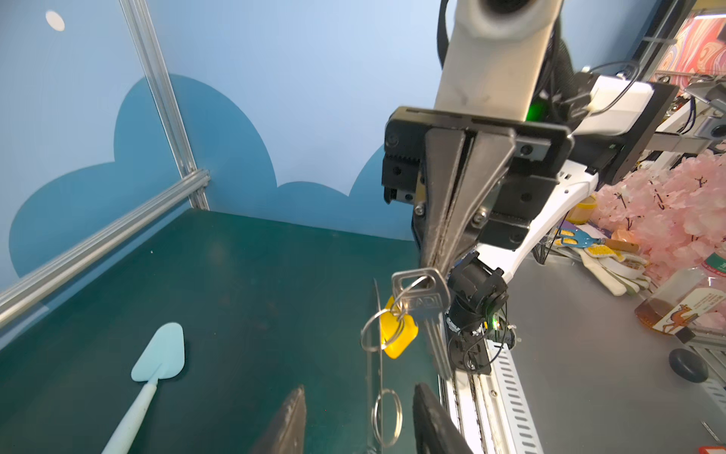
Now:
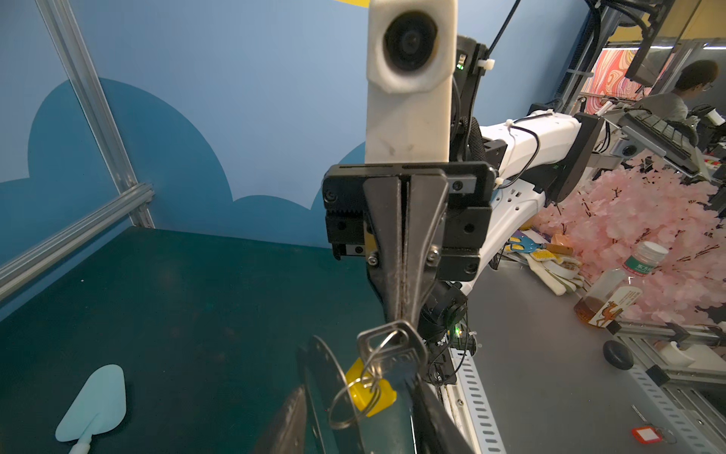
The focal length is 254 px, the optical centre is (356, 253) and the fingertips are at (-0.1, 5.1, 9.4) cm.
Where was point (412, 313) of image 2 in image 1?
[443, 265]
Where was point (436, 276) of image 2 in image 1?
[478, 238]
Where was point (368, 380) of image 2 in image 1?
[396, 312]
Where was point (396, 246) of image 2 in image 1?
[443, 202]
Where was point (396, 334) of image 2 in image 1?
[425, 278]
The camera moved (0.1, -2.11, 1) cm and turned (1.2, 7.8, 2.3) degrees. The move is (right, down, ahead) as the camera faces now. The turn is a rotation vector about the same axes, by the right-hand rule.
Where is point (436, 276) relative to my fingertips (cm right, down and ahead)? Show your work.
Match in image 1: (478, 238)
Lens distortion: small, but non-square pixels can throw off triangulation
Depth by eye ≈ 14.3 cm
Right of the camera = (x − centre x) × depth / focal length = (436 − 356) × 14.3 / 254 = 4.5 cm
Down from the camera = (y − centre y) × depth / focal length = (276 − 253) × 14.3 / 254 = 1.3 cm
Offset = (right, down, depth) − fingertips = (4.5, 1.3, 14.3) − (-0.1, 5.1, 9.4) = (4.6, -3.8, 4.9) cm
Would closing now pinch that exact spot? no
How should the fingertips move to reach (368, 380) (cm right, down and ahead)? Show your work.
Match in image 1: (396, 312)
Lens distortion: small, but non-square pixels can throw off triangulation
Depth by eye ≈ 9.9 cm
Right of the camera ≈ 0.5 cm
Down from the camera ≈ 4.6 cm
Offset = (right, down, depth) − fingertips = (0.5, 4.6, 9.9) − (-0.1, 5.1, 9.4) = (0.6, -0.5, 0.5) cm
Would closing now pinch that exact spot? maybe
